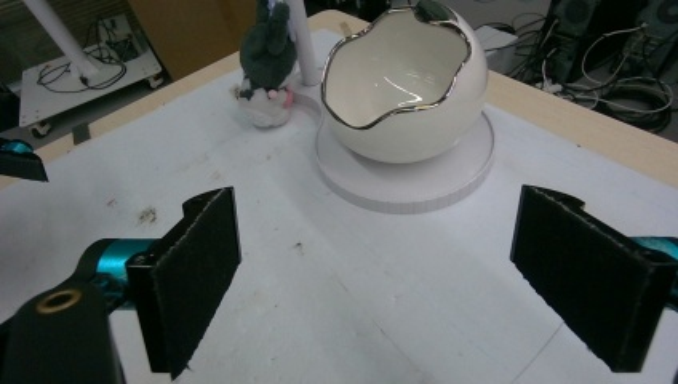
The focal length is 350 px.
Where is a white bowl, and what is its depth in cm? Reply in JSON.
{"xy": [403, 87], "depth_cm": 33.4}
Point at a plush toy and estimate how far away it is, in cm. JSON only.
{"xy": [264, 95], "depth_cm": 35.7}
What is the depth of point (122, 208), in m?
0.340
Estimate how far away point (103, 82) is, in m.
1.738
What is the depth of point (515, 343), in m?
0.212
